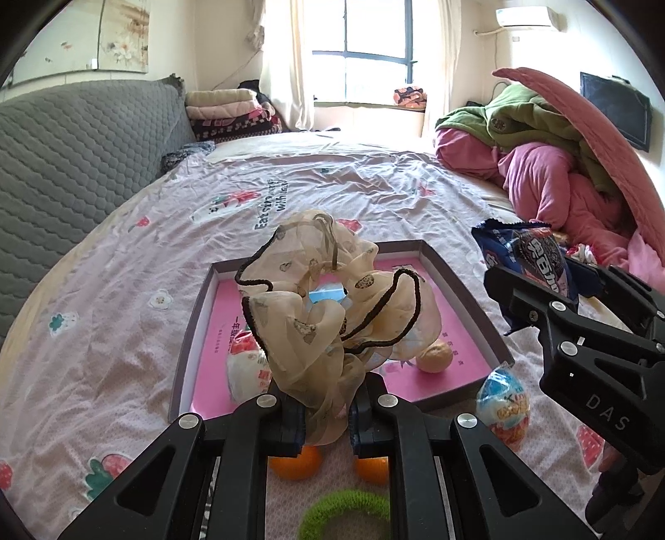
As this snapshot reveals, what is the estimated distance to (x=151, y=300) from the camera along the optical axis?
0.944 feet

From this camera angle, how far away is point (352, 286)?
109 millimetres

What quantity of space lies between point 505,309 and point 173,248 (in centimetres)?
46.7

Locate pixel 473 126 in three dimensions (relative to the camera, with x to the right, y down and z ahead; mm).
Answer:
(535, -586, 703)

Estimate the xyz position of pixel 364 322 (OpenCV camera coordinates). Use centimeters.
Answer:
(1.2, 1.3, 8.8)

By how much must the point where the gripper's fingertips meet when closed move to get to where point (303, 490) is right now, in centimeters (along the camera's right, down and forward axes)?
(-1.8, 11.6, 1.3)

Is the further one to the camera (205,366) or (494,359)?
(205,366)

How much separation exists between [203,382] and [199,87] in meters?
2.861

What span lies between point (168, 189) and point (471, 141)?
101.7 cm

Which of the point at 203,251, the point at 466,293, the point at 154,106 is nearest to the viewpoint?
the point at 466,293

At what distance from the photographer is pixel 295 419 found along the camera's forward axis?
0.073 metres

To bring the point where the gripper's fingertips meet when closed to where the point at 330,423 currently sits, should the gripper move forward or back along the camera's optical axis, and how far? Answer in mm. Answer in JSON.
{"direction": "back", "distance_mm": 49}

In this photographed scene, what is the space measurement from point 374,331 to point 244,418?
0.173 feet

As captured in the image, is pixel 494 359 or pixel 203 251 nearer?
pixel 494 359

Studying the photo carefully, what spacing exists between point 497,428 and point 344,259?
0.163 metres

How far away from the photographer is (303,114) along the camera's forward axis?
2.115 metres

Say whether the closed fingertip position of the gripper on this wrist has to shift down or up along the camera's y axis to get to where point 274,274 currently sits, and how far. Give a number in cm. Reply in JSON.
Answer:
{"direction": "up", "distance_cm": 3.9}

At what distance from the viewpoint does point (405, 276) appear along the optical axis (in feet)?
0.317

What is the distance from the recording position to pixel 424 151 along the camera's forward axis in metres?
0.938

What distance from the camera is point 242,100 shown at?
1.364 meters

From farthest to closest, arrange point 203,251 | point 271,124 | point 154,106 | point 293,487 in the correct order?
1. point 271,124
2. point 154,106
3. point 203,251
4. point 293,487

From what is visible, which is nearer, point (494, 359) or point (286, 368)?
point (286, 368)

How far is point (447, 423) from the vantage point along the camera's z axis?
6.9 cm

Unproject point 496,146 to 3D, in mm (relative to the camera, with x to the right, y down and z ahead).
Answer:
(582, -481, 656)

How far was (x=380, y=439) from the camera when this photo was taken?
0.065 m

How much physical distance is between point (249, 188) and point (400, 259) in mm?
428

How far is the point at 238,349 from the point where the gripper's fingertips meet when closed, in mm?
94
